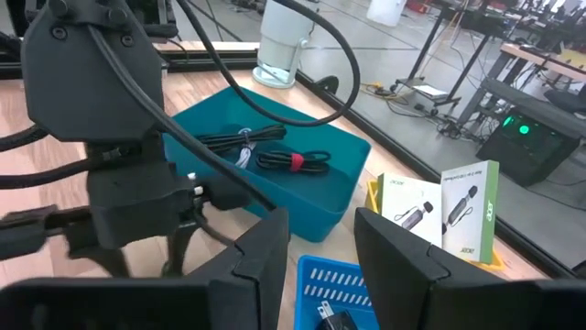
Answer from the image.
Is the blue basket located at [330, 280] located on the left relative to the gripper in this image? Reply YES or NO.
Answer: NO
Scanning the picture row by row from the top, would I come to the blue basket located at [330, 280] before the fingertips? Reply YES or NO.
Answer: NO
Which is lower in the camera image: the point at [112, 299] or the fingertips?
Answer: The point at [112, 299]
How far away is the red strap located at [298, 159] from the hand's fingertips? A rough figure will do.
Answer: About 34 cm
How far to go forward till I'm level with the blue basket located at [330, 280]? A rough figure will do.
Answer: About 14 cm
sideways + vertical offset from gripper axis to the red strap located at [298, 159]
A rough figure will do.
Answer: 1 cm to the left, 9 cm down
